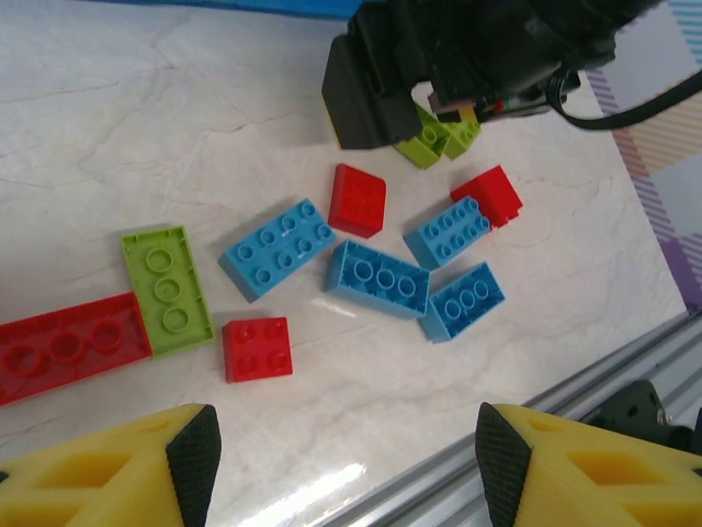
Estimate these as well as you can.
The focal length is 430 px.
depth at point column 349, row 103: 224 mm
point column 586, row 141 depth estimate: 468 mm
greater camera distance (point column 554, row 199, point column 393, row 391): point column 554, row 199
dist point column 648, row 21 to point column 554, row 199: 297 mm
point column 275, row 279 range from camera: 240 mm
point column 648, row 21 camera depth: 510 mm
point column 675, row 135 camera distance: 512 mm
